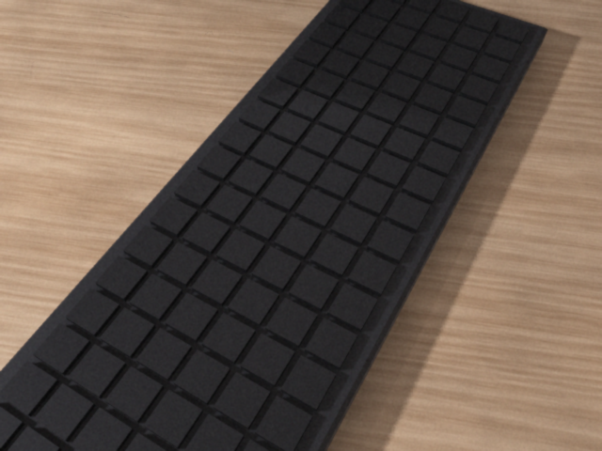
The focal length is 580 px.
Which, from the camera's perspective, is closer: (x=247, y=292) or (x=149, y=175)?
(x=247, y=292)

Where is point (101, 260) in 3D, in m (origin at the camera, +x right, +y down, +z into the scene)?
(-0.091, 0.016, 0.265)

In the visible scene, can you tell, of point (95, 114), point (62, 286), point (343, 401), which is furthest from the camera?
point (95, 114)

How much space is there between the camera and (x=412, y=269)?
26.1 centimetres

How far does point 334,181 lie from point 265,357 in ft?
0.311

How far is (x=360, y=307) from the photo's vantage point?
24.8 cm

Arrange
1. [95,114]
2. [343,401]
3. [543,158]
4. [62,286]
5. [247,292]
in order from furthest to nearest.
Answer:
[95,114] → [543,158] → [62,286] → [247,292] → [343,401]

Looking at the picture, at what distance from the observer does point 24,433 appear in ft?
0.722

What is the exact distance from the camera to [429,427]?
0.236m

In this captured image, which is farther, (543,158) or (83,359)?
(543,158)

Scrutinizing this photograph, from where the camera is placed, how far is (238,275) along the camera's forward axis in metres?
0.257

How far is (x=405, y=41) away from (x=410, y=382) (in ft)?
0.656

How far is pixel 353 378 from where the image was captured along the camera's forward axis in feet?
0.767

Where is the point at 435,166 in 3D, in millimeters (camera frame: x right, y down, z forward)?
(67, -29, 290)

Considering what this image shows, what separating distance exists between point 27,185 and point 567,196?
0.923ft

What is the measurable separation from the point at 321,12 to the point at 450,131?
12.2 cm

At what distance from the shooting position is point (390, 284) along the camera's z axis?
0.257m

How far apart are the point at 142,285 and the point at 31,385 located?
0.059 meters

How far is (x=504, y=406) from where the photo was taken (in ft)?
0.790

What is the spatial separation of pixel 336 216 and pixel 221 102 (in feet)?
0.366

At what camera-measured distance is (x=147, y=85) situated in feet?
1.144

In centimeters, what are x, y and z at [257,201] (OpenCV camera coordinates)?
(-2.1, -1.1, 27.9)

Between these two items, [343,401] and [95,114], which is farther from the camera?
[95,114]
